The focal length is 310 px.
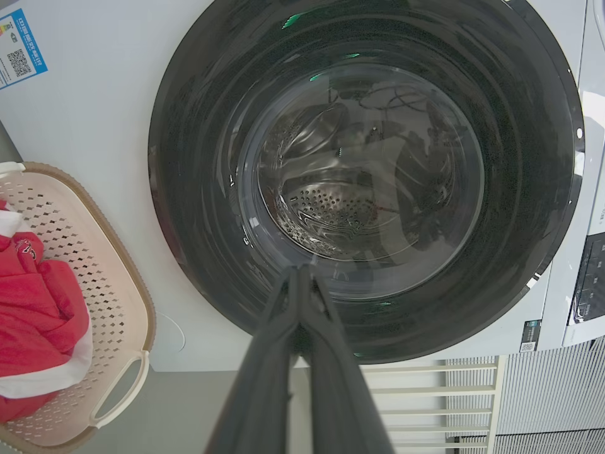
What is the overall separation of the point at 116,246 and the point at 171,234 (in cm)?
9.1

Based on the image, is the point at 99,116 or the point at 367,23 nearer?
the point at 367,23

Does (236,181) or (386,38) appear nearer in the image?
(386,38)

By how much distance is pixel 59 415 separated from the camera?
351mm

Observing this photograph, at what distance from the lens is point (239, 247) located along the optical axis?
0.401 meters

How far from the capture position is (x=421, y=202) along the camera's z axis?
0.381 metres

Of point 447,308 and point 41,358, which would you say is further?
point 447,308

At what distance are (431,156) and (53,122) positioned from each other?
1.525ft

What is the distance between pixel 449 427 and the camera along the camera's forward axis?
161.4cm

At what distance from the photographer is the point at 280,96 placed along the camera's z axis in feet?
1.089

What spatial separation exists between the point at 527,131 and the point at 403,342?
0.280 metres

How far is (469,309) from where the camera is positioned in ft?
1.213

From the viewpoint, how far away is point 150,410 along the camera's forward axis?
23.65 inches

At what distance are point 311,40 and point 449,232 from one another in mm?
270

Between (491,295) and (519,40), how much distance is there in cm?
26.5

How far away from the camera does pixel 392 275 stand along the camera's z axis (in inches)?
16.67

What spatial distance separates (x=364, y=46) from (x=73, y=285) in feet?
1.457

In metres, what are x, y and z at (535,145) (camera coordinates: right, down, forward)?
(0.223, -0.077, 0.283)

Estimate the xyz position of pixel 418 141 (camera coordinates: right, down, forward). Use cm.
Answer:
(13.4, -9.8, 35.0)

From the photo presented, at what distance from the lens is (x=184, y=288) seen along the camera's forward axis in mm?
469

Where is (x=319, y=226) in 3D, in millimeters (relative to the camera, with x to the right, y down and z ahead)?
(24, -1, 424)
